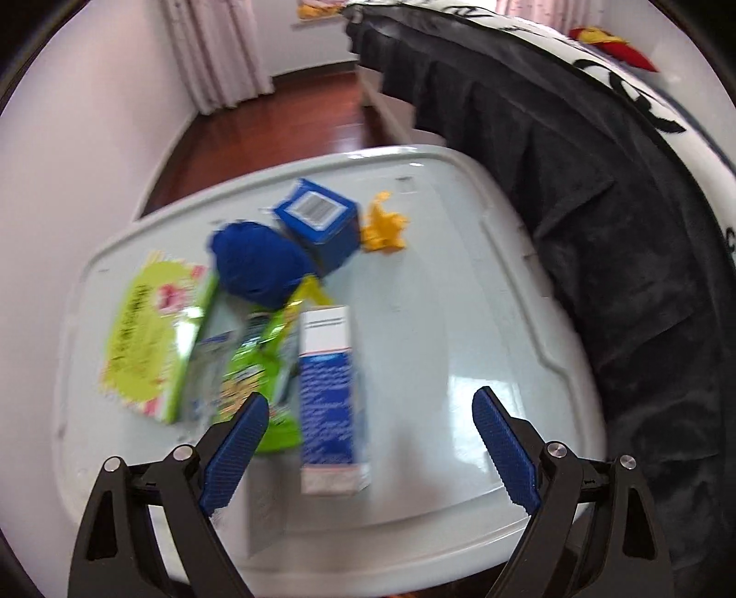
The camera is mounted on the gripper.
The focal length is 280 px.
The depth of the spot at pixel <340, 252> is 21.9 cm.
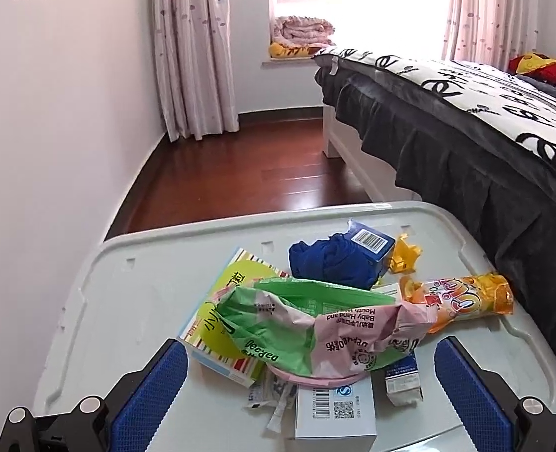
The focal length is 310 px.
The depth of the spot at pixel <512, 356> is 25.5 cm.
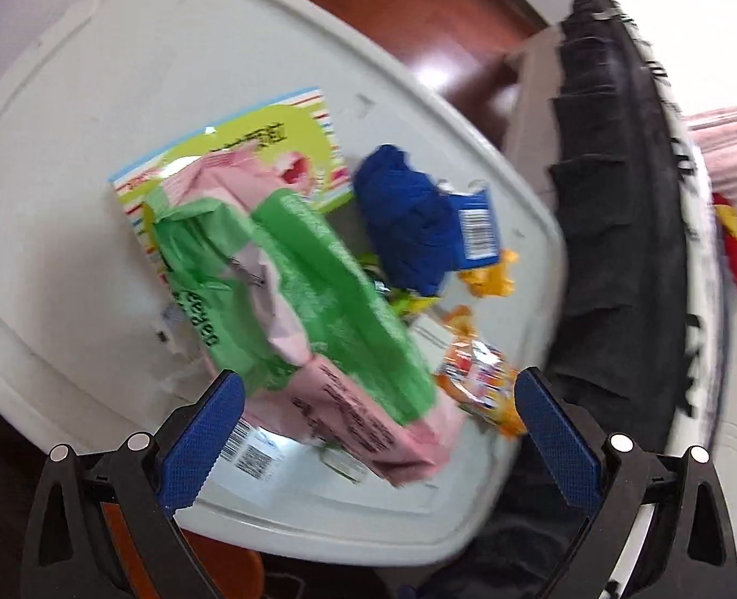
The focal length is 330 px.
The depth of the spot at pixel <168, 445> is 6.6 cm.
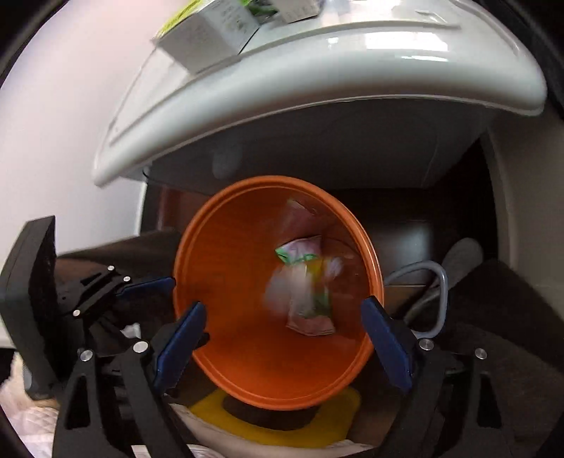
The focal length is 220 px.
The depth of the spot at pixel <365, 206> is 38.3 cm.
